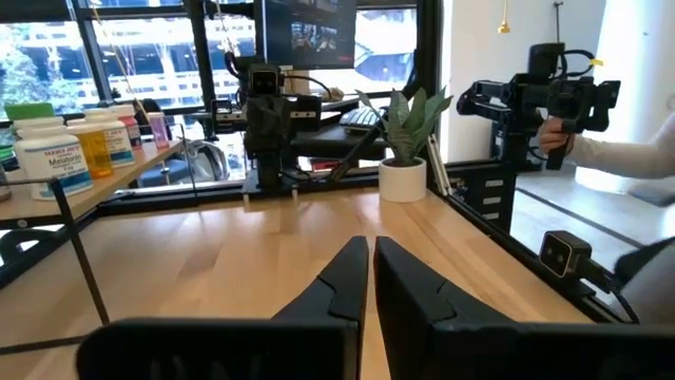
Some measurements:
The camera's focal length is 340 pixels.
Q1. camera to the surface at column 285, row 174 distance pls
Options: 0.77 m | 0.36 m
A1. 0.77 m

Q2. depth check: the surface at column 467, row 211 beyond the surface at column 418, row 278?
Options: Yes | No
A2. Yes

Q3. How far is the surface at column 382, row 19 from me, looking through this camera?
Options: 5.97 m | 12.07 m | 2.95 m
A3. 2.95 m

